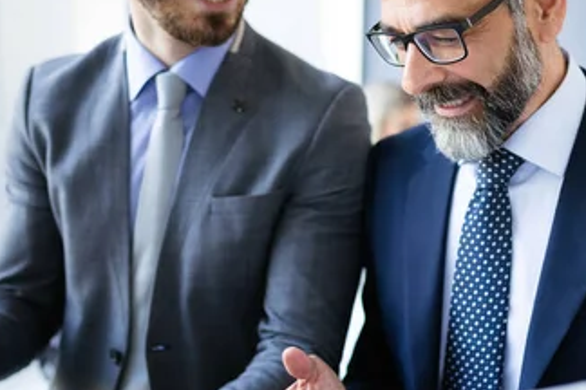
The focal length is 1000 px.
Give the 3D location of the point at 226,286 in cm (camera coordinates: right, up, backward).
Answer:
(-9, -13, -140)

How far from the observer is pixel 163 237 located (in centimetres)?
142

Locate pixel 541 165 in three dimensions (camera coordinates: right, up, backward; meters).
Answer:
(0.31, 0.04, -1.24)

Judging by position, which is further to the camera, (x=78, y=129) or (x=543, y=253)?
(x=78, y=129)

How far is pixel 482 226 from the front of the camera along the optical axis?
124 centimetres

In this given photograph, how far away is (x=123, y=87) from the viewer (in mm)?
1512

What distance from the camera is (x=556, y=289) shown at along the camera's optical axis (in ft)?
3.84

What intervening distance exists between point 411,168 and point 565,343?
336 millimetres

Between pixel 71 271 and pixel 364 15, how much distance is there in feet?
16.0

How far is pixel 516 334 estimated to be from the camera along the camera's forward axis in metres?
1.23

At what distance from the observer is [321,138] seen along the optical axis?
1.41m

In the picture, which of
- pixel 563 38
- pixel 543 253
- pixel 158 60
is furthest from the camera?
pixel 563 38

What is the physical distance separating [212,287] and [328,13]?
188 inches

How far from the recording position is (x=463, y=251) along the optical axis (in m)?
1.25

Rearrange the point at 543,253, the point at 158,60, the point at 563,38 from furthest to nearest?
the point at 563,38
the point at 158,60
the point at 543,253

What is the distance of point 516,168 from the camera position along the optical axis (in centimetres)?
126

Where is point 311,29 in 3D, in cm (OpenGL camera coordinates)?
(11, 95, -584)

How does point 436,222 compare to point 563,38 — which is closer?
point 436,222

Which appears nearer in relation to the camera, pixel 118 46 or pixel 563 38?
pixel 118 46

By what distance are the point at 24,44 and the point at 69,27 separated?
0.23 metres

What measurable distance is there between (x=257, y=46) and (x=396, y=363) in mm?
518

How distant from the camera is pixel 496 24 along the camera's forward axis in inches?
46.6

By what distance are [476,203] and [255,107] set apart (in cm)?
37
